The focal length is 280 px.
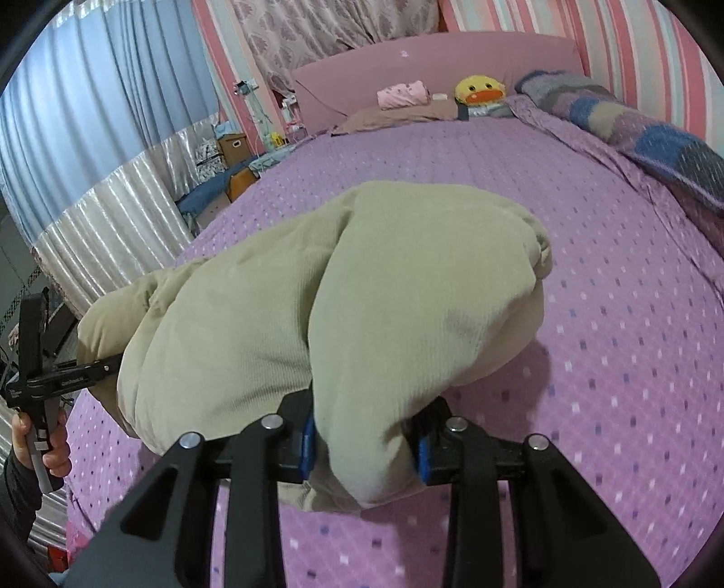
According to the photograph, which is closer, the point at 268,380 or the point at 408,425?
the point at 408,425

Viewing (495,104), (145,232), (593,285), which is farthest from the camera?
(145,232)

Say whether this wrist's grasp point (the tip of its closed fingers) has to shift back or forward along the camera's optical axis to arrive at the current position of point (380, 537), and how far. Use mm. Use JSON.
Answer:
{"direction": "forward", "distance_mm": 47}

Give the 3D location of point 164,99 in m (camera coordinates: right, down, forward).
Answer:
(-1.467, -1.473, 1.267)

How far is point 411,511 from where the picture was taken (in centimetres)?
18.7

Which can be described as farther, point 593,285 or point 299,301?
point 593,285

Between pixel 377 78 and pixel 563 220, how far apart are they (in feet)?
5.13

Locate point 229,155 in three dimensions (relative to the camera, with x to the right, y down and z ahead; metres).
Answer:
(-1.063, -1.134, 1.839)

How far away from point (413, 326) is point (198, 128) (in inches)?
100.68

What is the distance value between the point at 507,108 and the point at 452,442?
62.23 inches

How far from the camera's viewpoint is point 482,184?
570 mm

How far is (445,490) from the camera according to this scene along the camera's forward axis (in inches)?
7.58

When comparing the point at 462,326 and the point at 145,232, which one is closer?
the point at 462,326

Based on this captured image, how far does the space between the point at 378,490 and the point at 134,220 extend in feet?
5.89

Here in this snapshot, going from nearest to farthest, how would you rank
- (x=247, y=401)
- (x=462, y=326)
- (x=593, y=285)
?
(x=462, y=326) → (x=247, y=401) → (x=593, y=285)

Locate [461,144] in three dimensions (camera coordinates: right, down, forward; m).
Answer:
(0.340, -0.526, 0.815)

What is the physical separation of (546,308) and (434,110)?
4.574 ft

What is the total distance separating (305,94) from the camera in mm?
1543

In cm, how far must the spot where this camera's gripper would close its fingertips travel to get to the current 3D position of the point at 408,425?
5.5

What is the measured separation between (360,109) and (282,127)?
0.71 m

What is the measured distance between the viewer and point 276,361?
9.8 centimetres

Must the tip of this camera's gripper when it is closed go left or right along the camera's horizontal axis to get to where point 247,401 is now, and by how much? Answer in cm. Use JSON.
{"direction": "left", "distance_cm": 4.4}

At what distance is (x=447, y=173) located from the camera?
0.66m

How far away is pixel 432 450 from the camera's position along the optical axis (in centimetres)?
6.9

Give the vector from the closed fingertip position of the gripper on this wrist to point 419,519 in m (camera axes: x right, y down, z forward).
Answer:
(0.047, 0.153, 0.051)

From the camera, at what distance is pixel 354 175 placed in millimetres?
796

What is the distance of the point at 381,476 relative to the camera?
0.226ft
